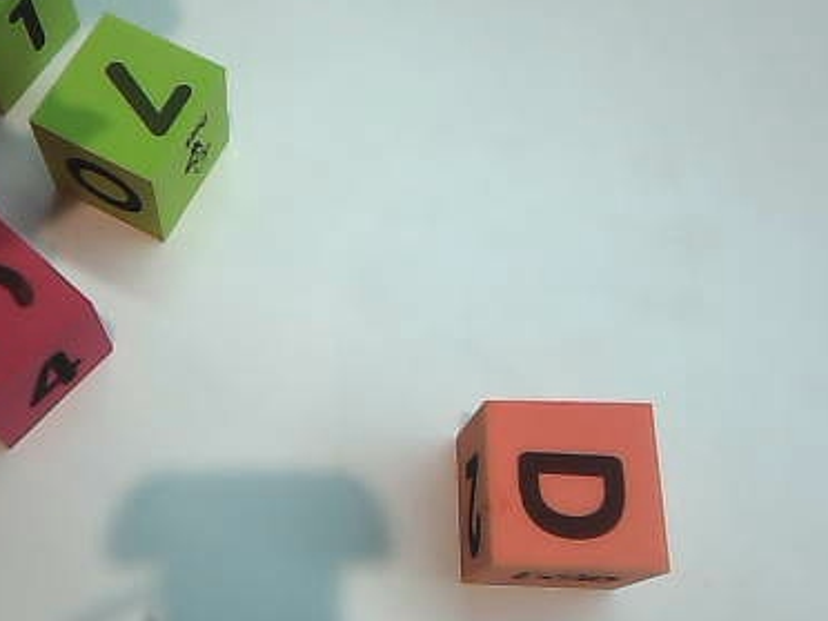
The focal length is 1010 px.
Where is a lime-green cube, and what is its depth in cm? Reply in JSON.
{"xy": [132, 123], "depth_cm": 34.4}
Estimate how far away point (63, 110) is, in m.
0.345
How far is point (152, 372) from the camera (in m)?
0.365
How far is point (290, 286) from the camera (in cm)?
37.8
